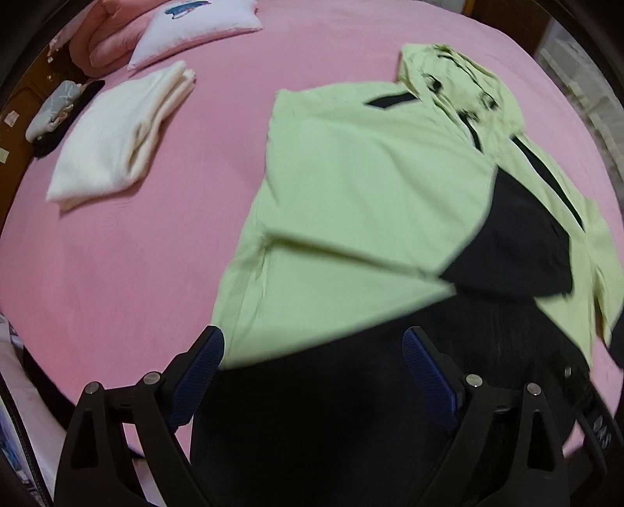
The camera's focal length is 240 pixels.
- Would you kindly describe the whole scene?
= A light green and black hooded jacket lies on a pink-covered surface that looks like a bed. A folded white cloth sits to its left, with a small grey and black bundle, a white pillow and some folded pink bedding near the top left. Two dark gripper fingers with blue pads reach in from the bottom.
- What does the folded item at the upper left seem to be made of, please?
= Soft fabric
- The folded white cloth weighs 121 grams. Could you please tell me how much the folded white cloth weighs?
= The folded white cloth weighs 121 grams.
- Work out how far the jacket located at [351, 203] is from the camera's viewpoint. (in mm)
= 229
- Not the pixel distance, the real one: how far is the jacket located at [351, 203] from the point at [332, 147], in mm?
= 75
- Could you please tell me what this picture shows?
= A two-tone hooded jacket is spread out on a bed with a pink sheet, with the gripper's two fingers visible at the bottom of the view.
- closer to camera: the point at [286, 353] or the point at [273, 179]?
= point at [286, 353]
